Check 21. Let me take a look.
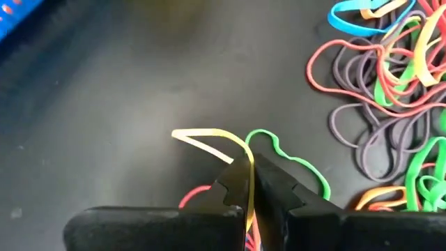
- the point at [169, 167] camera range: 14.7 cm
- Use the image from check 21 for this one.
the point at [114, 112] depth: 14.5 cm
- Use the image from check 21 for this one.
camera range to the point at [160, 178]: 14.5 cm
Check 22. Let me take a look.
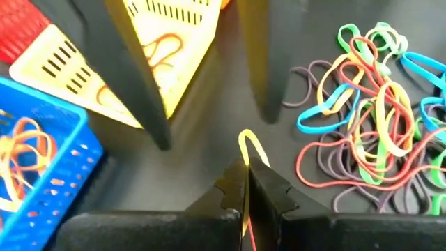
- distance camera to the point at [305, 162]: 19.5 cm
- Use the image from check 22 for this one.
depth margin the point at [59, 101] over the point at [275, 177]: 7.0 cm
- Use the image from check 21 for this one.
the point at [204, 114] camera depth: 15.3 cm
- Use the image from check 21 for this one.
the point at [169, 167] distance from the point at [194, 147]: 2.1 cm
